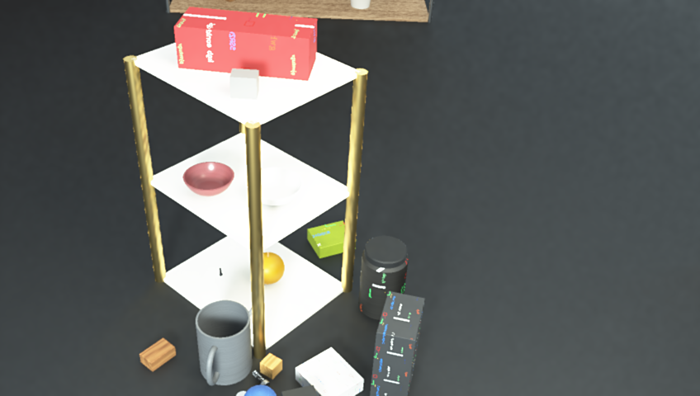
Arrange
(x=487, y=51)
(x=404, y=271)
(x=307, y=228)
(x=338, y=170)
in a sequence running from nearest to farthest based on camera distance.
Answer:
(x=404, y=271), (x=307, y=228), (x=338, y=170), (x=487, y=51)

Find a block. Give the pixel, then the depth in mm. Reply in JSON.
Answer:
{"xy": [158, 354], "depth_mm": 1251}

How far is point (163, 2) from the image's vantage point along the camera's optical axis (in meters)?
2.527

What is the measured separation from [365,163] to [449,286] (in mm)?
452

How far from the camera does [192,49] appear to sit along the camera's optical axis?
1116 mm

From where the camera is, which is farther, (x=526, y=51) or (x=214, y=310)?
(x=526, y=51)

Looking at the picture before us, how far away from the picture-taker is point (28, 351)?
1.271 meters

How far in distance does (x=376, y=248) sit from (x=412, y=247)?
247 millimetres

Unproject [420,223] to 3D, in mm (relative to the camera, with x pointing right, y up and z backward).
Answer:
(154, -55, -1614)

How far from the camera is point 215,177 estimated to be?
4.242 ft

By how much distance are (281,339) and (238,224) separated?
248mm

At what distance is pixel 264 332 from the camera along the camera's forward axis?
1.253 m

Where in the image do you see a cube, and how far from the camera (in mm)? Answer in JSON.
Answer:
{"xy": [271, 365], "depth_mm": 1237}

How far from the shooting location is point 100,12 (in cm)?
243.4

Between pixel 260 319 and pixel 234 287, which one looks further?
pixel 234 287

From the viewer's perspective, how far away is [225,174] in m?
1.287

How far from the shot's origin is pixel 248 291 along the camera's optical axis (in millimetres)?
1405

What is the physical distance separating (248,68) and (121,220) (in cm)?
60.5

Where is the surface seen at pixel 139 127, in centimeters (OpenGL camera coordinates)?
(-34.7, 11.6, -121.8)
